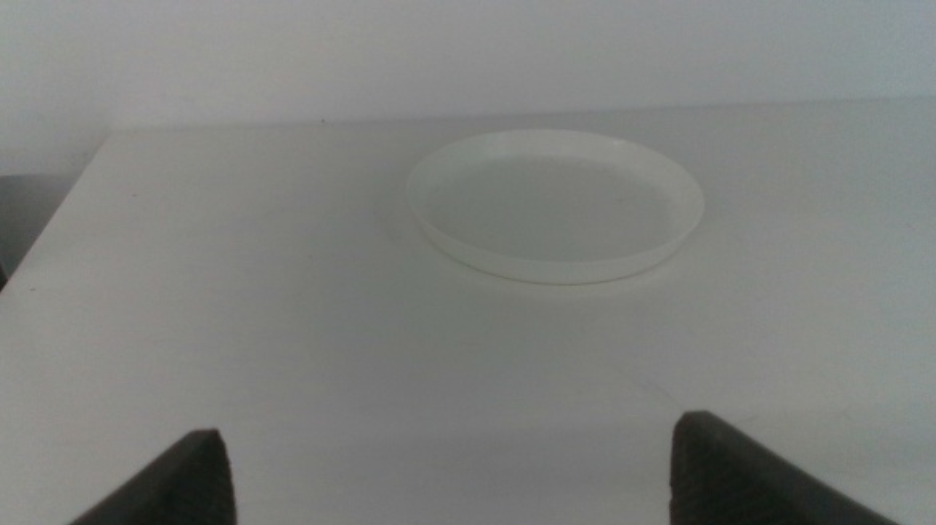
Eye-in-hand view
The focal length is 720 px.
left or right of the gripper, the white bowl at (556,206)?
A: left
B: right
B

Give the along-axis distance from the fingertip plane to the white bowl.
A: 23.9 cm
B: 36.3 cm
C: 15.8 cm
B

